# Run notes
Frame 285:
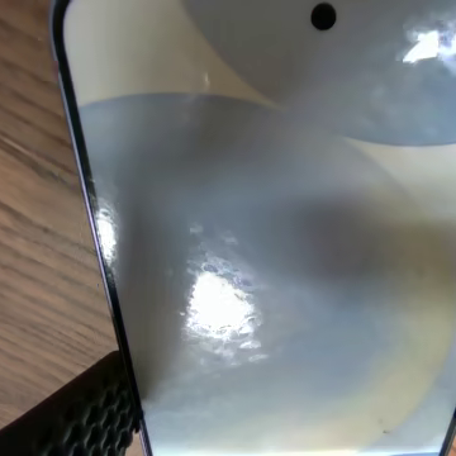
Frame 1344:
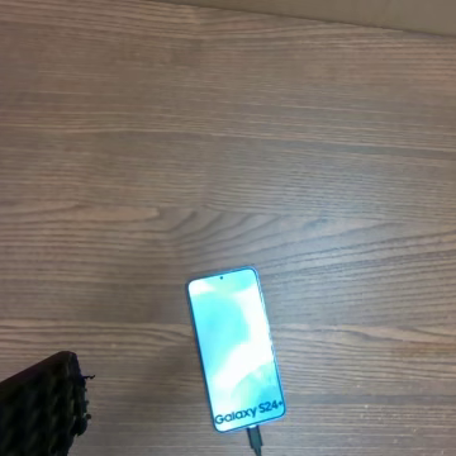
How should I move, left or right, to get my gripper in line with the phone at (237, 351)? left
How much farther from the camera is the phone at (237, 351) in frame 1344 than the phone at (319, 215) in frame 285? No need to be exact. 0.36 metres
